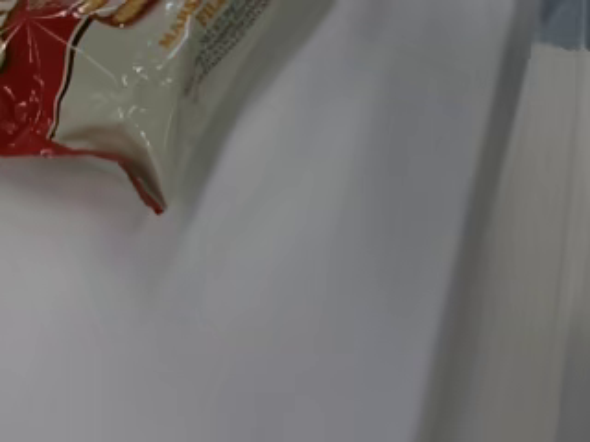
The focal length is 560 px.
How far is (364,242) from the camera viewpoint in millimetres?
285

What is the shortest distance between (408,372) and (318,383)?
0.045 metres

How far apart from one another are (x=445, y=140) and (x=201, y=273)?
14.8cm

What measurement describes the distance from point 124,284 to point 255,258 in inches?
2.46

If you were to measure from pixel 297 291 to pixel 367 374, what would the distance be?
0.170ft

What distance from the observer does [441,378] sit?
0.273 metres

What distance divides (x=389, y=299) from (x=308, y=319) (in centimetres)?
4.3

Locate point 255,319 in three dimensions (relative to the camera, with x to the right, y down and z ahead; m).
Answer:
(-0.020, 0.047, 0.268)

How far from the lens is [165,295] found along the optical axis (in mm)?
265

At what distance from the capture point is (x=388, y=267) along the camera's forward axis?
11.18 inches

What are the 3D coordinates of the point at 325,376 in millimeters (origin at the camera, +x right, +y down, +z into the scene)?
(13, 74, 266)

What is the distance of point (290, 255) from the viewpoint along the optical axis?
0.278m

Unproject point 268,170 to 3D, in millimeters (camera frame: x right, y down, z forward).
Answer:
(-15, -26, 285)

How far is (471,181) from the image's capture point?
0.993 feet

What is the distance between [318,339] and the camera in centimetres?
27.0

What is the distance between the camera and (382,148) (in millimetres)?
298

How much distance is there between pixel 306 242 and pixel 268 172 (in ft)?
0.134

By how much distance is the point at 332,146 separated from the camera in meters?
0.293
